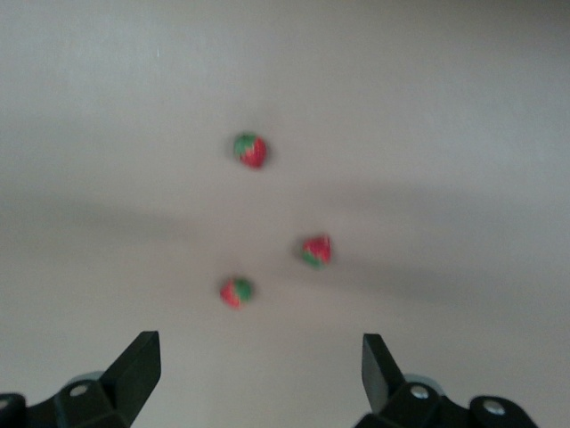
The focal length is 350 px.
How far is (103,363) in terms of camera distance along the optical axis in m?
0.427

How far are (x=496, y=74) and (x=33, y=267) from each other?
539 millimetres

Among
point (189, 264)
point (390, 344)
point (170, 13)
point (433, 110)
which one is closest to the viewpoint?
point (170, 13)

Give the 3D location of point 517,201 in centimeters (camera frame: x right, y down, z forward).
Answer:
(24.9, -1.5, 37.0)

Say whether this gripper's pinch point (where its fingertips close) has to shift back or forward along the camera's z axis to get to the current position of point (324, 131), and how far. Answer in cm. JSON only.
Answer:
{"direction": "forward", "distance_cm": 18.8}

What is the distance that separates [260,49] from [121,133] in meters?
0.165

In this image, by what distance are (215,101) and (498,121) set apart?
0.943 feet

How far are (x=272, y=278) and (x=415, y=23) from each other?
29.8cm

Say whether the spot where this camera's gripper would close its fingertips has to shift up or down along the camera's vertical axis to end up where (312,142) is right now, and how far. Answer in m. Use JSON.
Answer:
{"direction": "up", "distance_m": 0.135}

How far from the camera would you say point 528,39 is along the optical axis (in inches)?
12.88

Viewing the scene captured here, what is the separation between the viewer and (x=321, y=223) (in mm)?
379

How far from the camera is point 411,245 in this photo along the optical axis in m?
0.385

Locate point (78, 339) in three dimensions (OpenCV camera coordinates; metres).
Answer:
(-0.255, 0.151, 0.418)

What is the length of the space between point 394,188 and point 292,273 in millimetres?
146

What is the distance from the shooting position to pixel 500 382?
43.1cm

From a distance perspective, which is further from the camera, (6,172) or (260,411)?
(260,411)

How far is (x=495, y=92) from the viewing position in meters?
0.340

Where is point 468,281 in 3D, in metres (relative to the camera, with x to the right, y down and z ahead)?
(0.209, 0.076, 0.396)

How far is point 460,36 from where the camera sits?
32.7 centimetres

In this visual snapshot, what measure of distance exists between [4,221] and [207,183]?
232 millimetres

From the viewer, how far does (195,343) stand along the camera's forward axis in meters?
0.419

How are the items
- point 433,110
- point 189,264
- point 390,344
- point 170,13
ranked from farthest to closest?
1. point 390,344
2. point 189,264
3. point 433,110
4. point 170,13

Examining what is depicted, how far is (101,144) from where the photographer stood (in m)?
0.356

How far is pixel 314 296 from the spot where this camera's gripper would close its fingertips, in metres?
0.246

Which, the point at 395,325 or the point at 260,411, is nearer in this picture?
the point at 395,325

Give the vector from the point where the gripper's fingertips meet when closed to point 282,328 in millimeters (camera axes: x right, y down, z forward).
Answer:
(5, 76, 251)

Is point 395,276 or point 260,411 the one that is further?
point 260,411
